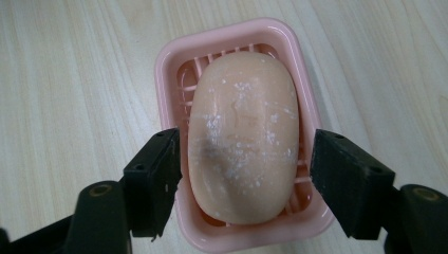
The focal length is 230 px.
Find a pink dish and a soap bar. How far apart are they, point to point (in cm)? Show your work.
Pink dish: pixel (263, 35), depth ≈ 13.0 cm
Soap bar: pixel (243, 129), depth ≈ 10.9 cm
Gap in the image plane ≈ 5.5 cm
Depth gap = 13.0 − 10.9 = 2.1 cm
Distance = √(gap in the image plane² + depth gap²) = √(5.5² + 2.1²) = 5.9 cm
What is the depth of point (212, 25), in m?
0.168
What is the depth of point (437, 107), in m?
0.143
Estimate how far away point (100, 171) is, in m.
0.164
